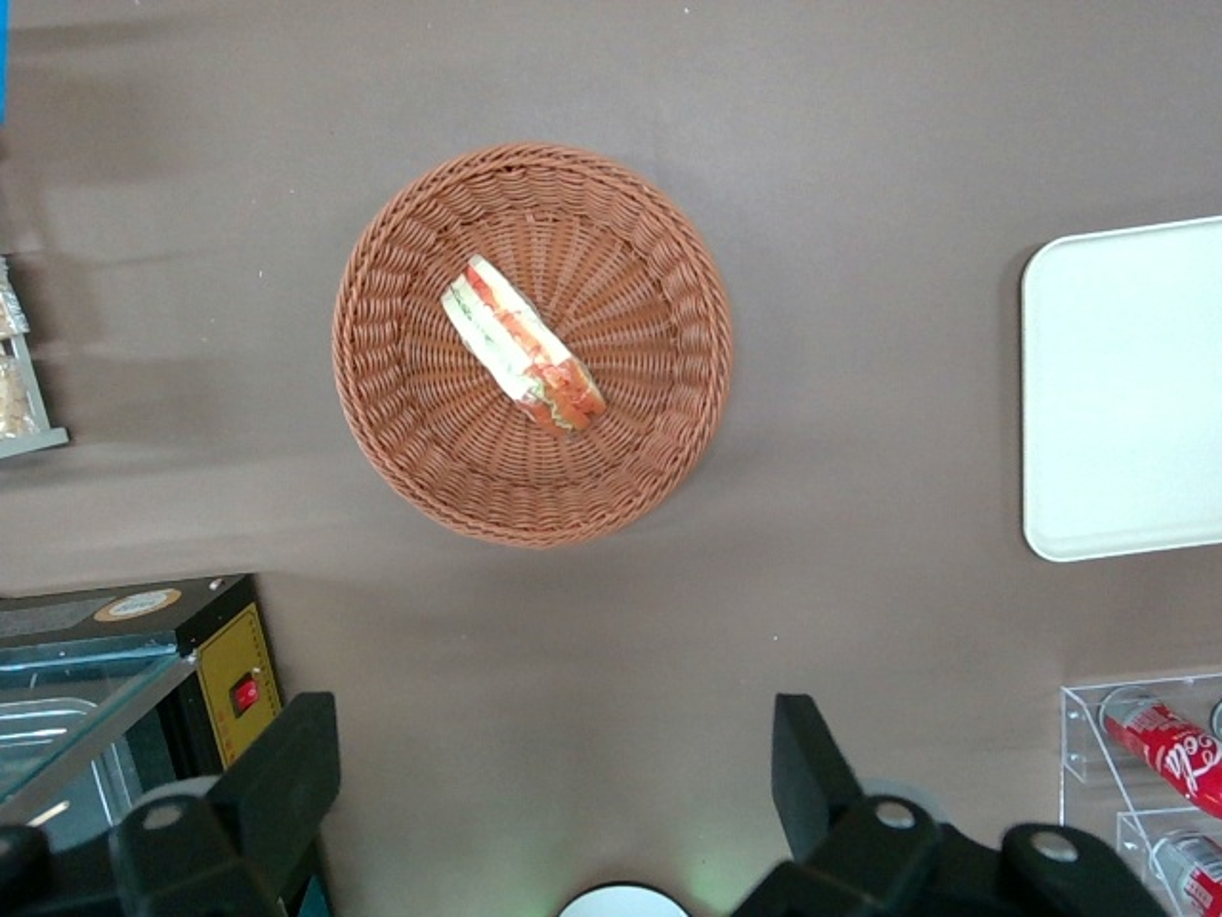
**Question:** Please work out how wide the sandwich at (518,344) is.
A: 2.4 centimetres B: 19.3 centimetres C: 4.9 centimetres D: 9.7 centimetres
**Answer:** C: 4.9 centimetres

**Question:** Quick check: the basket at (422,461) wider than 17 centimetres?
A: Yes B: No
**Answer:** A: Yes

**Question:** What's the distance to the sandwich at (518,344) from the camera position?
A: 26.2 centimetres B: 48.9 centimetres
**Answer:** B: 48.9 centimetres

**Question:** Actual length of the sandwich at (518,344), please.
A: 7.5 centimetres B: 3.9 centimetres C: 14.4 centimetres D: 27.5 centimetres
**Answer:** C: 14.4 centimetres

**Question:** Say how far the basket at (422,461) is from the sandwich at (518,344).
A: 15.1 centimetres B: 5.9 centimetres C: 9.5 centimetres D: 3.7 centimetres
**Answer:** A: 15.1 centimetres

